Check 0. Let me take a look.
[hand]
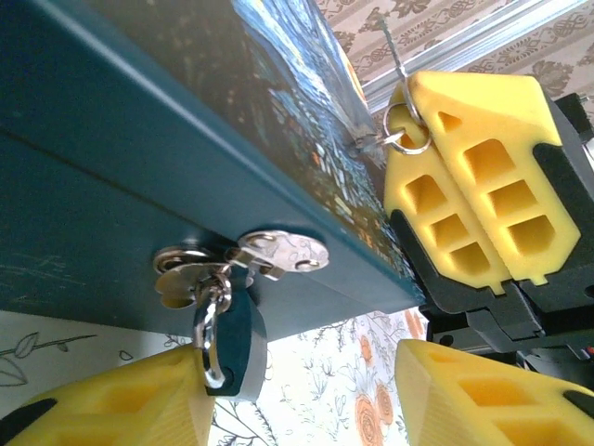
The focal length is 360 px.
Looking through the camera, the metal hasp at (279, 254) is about 6.7 cm away.
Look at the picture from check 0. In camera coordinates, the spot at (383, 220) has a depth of 10.7 cm.
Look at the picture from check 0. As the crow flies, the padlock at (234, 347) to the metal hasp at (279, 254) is 3.0 cm.
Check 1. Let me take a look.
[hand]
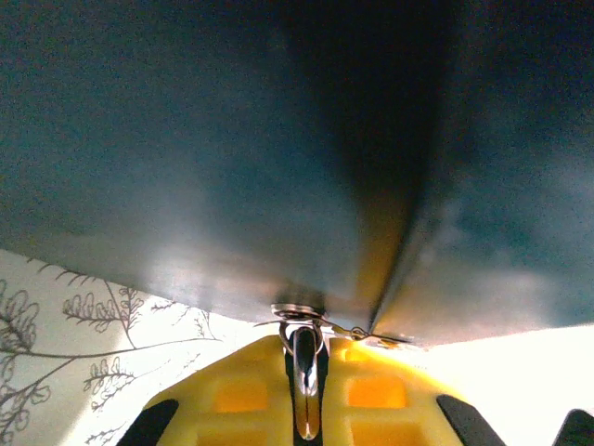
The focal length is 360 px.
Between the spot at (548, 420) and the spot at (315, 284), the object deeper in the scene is the spot at (548, 420).
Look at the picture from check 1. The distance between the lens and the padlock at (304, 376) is 7.4 cm.
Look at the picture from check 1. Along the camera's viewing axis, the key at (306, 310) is 8.4 cm out.
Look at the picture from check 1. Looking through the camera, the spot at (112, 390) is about 9.1 cm away.
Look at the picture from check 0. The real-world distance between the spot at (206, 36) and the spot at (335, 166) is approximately 3.9 cm.
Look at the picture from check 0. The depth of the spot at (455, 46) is 62.2 cm.
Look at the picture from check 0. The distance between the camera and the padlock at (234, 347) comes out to 8.3 cm.
